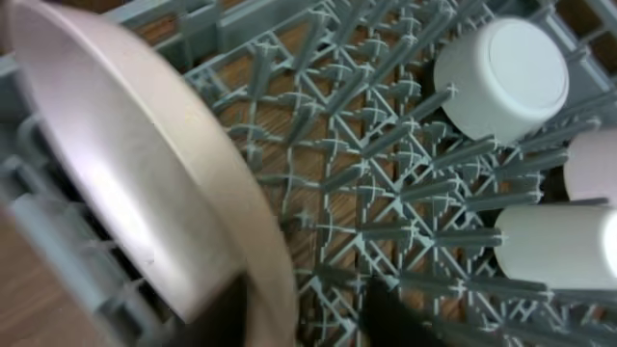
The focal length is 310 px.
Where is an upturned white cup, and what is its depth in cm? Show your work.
Location: (501, 78)
Edges: (445, 112), (559, 49)
Apparent span = √((559 - 445)² + (112 - 49)²) = 130 px
Real span ≈ 11.3 cm
Distance = focal length × real span / apparent span = 310 × 11.3 / 130 = 26.9 cm
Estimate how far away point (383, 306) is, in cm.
6.9
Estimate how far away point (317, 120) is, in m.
0.30
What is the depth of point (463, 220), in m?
0.31
